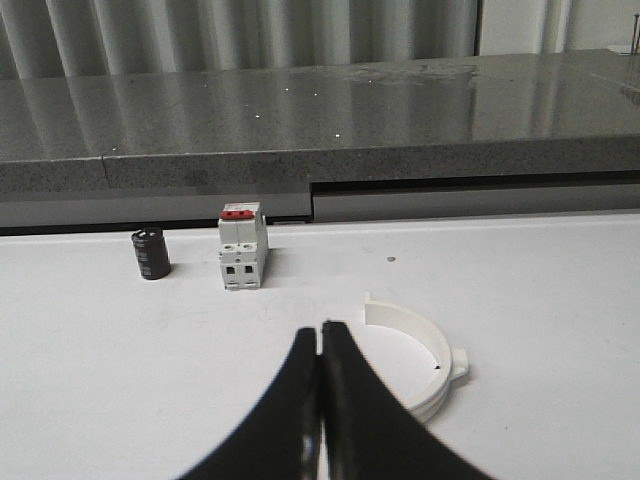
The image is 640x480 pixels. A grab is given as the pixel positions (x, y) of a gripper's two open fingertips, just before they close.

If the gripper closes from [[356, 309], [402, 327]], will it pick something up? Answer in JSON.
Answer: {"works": false, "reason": "finger_hits_object"}

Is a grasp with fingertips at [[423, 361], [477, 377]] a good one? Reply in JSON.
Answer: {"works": true}

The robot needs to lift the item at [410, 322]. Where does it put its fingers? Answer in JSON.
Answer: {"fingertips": [[419, 353], [456, 347]]}

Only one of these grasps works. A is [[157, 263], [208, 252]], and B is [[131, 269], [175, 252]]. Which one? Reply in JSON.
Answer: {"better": "B", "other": "finger_hits_object"}

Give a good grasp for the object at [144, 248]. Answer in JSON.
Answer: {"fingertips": [[126, 266], [178, 254]]}

